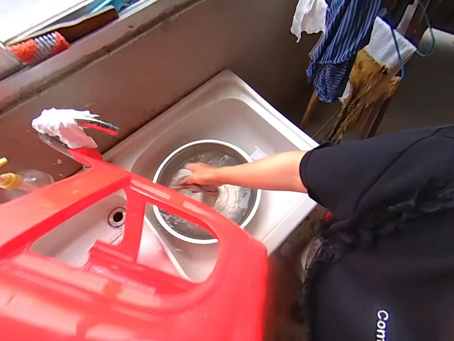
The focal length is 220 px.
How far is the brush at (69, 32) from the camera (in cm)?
46.1
